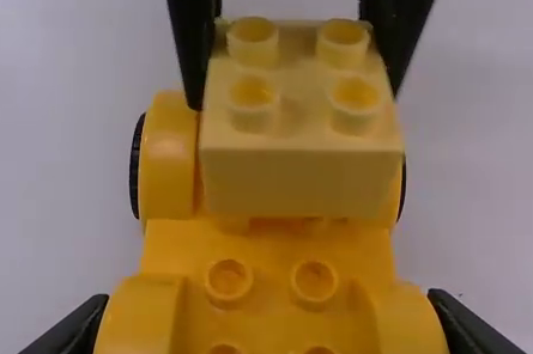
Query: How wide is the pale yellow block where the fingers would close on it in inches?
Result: 1.3
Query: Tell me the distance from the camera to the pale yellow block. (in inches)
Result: 3.0
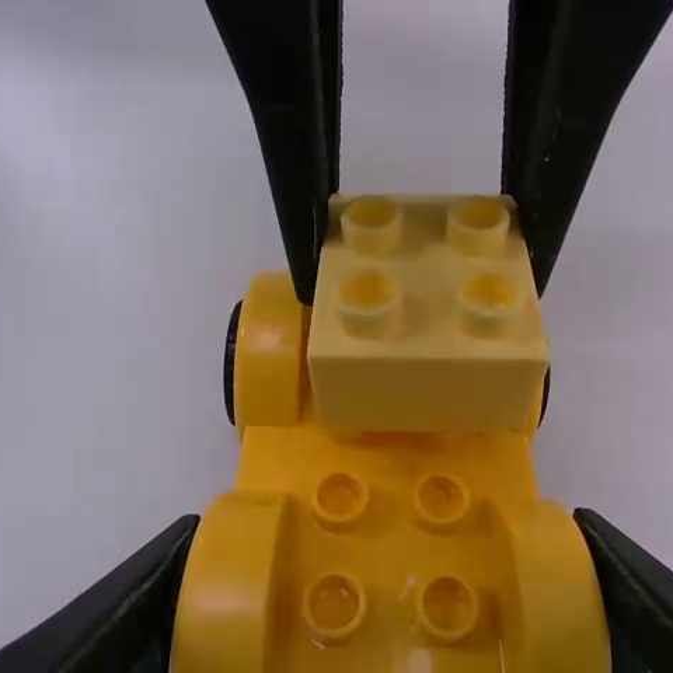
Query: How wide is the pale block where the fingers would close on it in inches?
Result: 1.3
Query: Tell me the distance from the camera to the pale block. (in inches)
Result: 3.0
